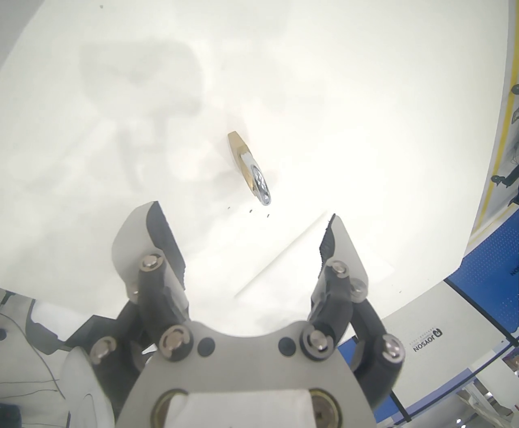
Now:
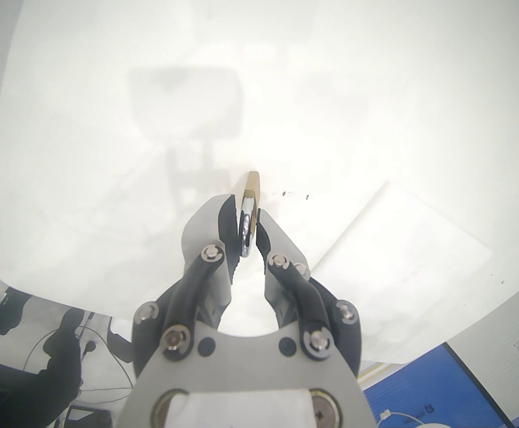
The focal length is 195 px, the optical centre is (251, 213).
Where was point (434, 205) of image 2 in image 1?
[357, 233]
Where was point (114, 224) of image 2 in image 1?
[90, 220]
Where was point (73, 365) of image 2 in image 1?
out of view
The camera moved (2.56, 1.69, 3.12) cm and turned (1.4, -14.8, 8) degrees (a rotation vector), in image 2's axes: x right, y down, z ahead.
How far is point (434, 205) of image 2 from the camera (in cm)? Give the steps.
In image 1: (357, 233)
Lens distortion: too large to triangulate
Depth by eye ≈ 20.4 cm
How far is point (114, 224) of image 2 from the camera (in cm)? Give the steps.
In image 1: (90, 220)
Lens distortion: too large to triangulate
Depth by eye ≈ 16.0 cm
